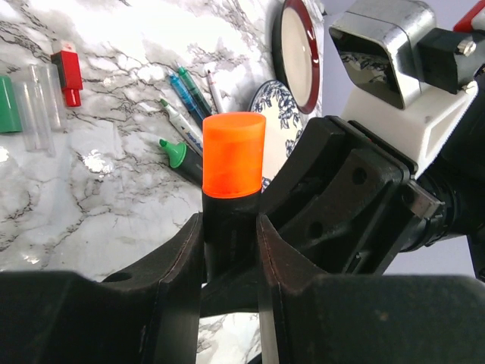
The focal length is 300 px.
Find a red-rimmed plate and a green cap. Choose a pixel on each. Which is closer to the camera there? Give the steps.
Red-rimmed plate: pixel (293, 39), depth ≈ 54.1 cm
Green cap: pixel (176, 152), depth ≈ 27.1 cm
Comparison: 27.1 < 54.1
Closer to the camera: green cap
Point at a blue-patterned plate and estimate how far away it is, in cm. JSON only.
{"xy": [273, 101], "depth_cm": 45.7}
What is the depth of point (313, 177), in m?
0.16
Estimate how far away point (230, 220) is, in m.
0.13
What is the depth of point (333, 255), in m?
0.16
